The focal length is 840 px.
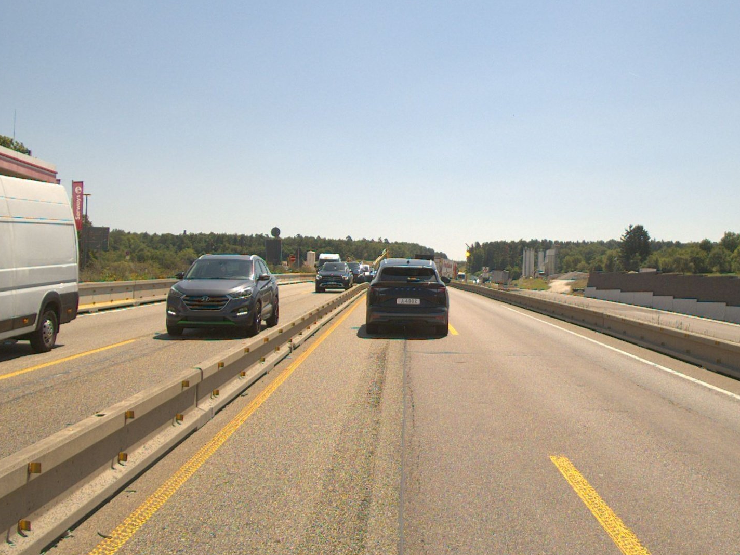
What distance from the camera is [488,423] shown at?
26.7 feet

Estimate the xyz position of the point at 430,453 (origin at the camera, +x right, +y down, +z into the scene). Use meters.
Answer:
(0.49, 1.37, 6.83)

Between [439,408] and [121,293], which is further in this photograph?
[121,293]

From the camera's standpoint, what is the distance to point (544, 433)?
762cm

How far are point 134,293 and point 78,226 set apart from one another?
1362cm

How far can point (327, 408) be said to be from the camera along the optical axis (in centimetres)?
883

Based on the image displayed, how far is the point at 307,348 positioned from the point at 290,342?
1.86 feet

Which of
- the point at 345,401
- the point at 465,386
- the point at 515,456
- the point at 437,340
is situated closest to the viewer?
the point at 515,456

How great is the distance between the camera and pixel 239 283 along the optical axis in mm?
18151

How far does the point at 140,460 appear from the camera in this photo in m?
6.08

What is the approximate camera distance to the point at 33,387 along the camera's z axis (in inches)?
407

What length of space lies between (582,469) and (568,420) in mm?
2171

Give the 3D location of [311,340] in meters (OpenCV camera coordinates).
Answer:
(-1.17, 1.19, 16.95)

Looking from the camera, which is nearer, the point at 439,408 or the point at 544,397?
the point at 439,408

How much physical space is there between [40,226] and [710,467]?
1117cm

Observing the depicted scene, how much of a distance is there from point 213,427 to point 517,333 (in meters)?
12.4

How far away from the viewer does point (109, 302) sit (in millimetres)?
26418

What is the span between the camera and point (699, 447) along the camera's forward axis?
7.06 metres

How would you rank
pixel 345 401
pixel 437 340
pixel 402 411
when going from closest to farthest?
pixel 402 411 < pixel 345 401 < pixel 437 340

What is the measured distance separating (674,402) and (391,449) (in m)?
4.31

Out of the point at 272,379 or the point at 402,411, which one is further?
the point at 272,379

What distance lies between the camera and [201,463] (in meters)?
6.56

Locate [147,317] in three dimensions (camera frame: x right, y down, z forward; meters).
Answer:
(-6.06, 1.04, 23.39)
